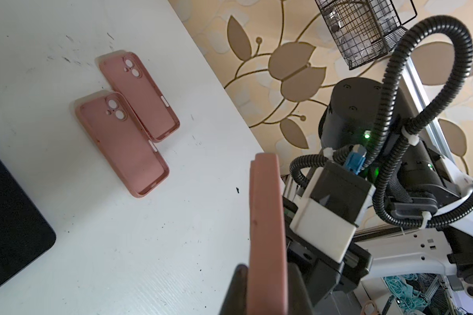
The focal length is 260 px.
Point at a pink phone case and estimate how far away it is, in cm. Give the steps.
Pixel: (117, 132)
Opposite edges: (104, 154), (143, 129)
Span in the image = √((143 - 104)² + (154 - 129)²) = 46 px
Physical span ≈ 7.1 cm
Distance = focal length × physical span / span in the image = 260 × 7.1 / 46 = 40.1 cm
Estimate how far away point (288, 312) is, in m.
0.069
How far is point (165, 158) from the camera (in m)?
0.454
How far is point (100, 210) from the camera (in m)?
0.338
